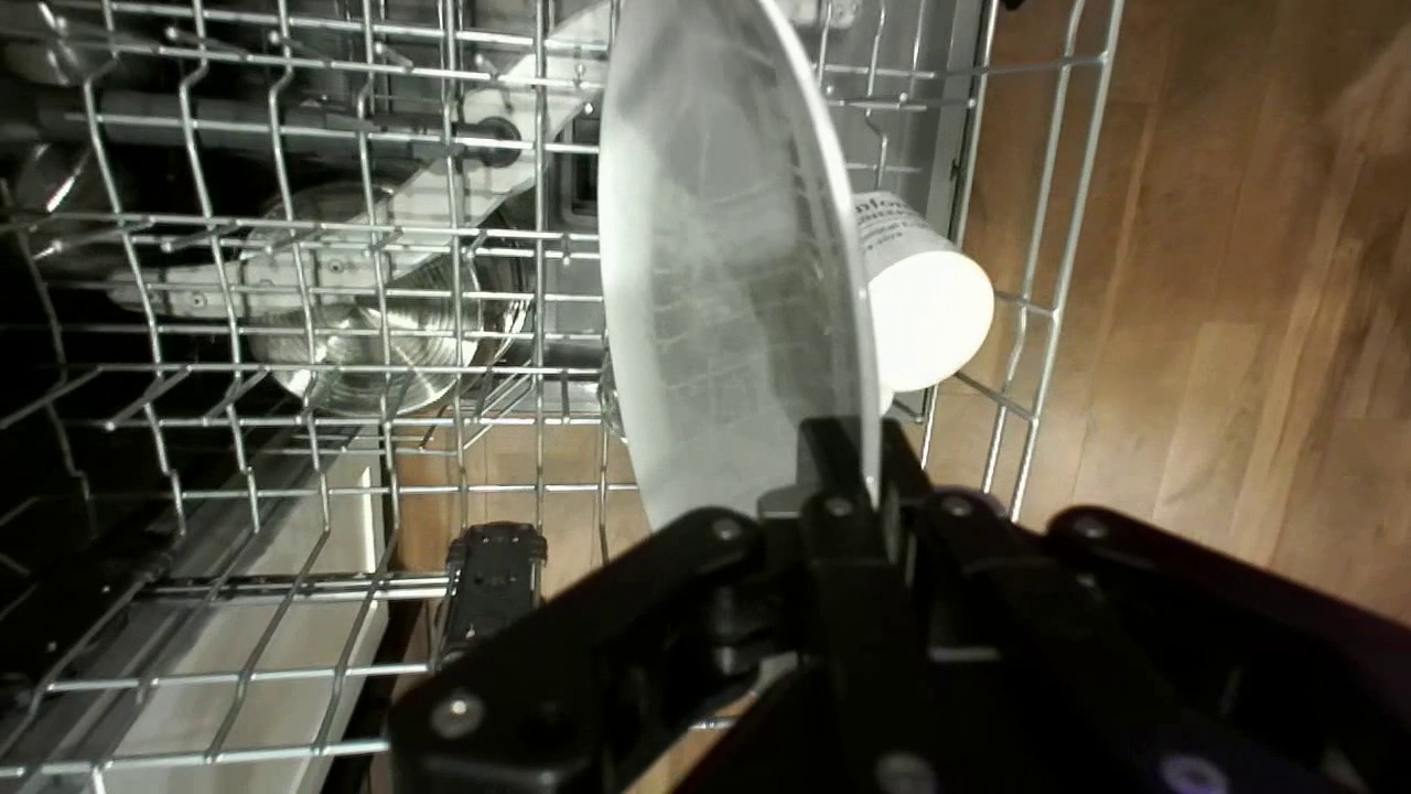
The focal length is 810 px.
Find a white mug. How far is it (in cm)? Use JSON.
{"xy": [928, 285], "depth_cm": 40.2}
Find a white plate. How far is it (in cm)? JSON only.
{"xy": [732, 251], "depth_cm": 21.9}
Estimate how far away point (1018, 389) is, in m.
1.24
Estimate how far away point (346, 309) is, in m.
0.49
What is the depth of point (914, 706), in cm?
7.7
